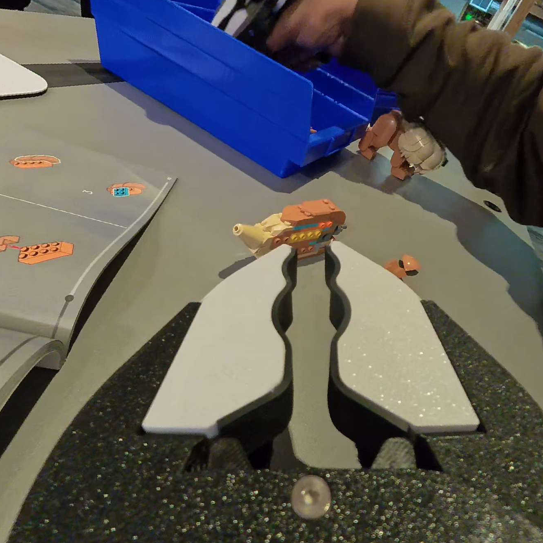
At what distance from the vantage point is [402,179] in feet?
1.56

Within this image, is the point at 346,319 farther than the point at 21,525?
Yes

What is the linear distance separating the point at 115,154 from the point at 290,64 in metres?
0.24

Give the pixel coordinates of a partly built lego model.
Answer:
[295,227]

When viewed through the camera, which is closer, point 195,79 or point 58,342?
point 58,342

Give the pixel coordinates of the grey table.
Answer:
(197, 141)

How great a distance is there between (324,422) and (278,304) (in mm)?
113

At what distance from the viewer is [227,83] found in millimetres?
332

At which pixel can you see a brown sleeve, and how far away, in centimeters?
[517, 116], 34.6 centimeters

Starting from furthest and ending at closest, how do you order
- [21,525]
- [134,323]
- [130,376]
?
1. [134,323]
2. [130,376]
3. [21,525]

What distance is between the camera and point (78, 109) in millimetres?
337

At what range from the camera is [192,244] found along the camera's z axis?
0.818 ft

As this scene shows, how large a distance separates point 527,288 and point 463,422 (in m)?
0.40

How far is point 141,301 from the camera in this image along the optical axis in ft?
0.67

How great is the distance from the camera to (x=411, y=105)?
1.286ft

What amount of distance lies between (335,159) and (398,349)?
0.42m

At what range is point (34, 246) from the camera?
0.18 metres

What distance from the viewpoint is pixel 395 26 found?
1.109 feet

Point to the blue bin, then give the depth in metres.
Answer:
[197,69], 0.344 metres

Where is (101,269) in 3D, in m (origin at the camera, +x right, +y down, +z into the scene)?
(-0.085, -0.001, 0.183)

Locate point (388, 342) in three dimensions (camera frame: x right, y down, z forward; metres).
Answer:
(0.029, 0.018, 0.079)

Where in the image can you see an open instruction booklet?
(26, 218)
